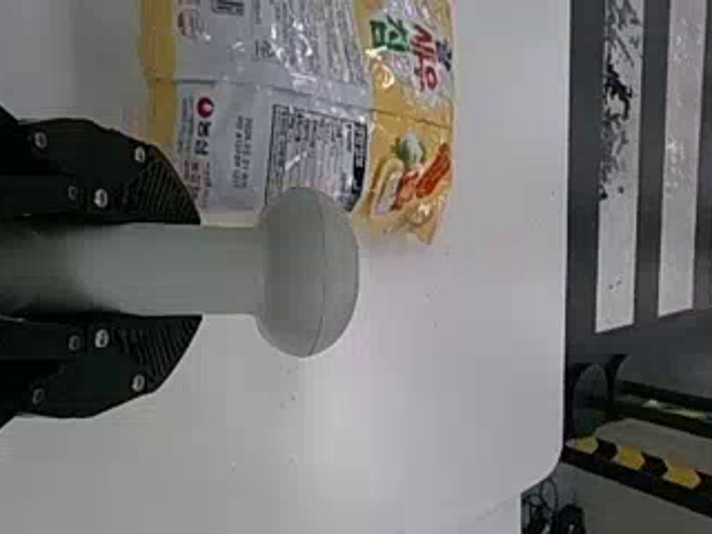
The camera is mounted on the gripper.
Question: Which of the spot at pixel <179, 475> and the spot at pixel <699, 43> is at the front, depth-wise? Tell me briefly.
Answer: The nearer one is the spot at pixel <179, 475>.

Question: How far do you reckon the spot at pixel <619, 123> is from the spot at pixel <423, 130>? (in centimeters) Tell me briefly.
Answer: About 238.1 cm.

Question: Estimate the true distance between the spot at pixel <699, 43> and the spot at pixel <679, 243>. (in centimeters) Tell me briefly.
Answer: Best guess: 121.8 cm.

